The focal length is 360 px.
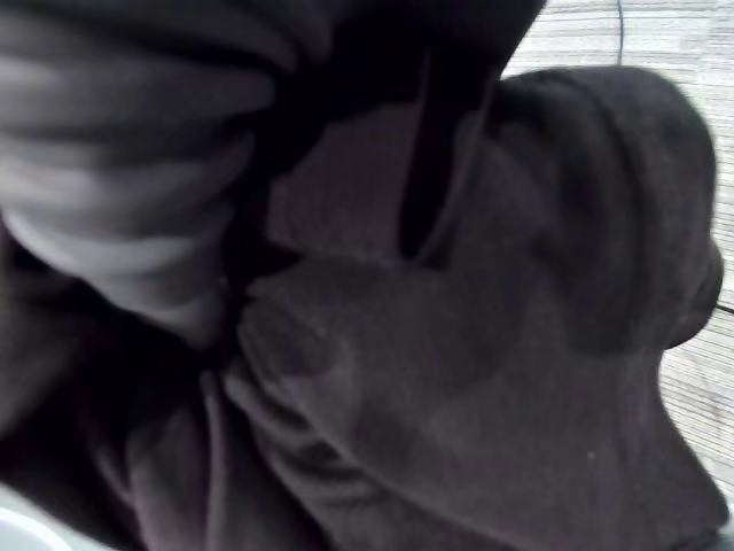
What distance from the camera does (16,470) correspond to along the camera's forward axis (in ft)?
0.261

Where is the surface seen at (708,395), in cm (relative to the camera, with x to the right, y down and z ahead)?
(58.3, 16.7, 59.5)

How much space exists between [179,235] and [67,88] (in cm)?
2.5

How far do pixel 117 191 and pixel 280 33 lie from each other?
33mm

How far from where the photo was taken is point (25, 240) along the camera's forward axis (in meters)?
0.062

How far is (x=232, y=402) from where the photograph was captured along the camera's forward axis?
0.081 m

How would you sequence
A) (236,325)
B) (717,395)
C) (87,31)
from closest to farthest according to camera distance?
1. (87,31)
2. (236,325)
3. (717,395)

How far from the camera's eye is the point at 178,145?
2.12 inches

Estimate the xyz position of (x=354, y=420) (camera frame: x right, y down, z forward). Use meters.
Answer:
(-0.001, 0.026, 0.075)

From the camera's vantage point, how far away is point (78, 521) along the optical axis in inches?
3.22

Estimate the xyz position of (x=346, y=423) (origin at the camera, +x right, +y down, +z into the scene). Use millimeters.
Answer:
(-2, 26, 74)

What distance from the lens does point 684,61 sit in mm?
570

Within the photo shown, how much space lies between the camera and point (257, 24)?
49 millimetres

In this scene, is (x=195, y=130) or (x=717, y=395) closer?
(x=195, y=130)

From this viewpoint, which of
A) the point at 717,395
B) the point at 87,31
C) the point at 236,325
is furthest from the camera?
the point at 717,395

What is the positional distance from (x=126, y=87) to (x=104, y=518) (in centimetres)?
9.4

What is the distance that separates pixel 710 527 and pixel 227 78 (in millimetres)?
157

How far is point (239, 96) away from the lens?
54mm

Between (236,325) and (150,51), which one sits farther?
(236,325)

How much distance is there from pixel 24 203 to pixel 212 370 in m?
0.045

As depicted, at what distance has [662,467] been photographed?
0.098m

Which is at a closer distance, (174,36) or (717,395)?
(174,36)
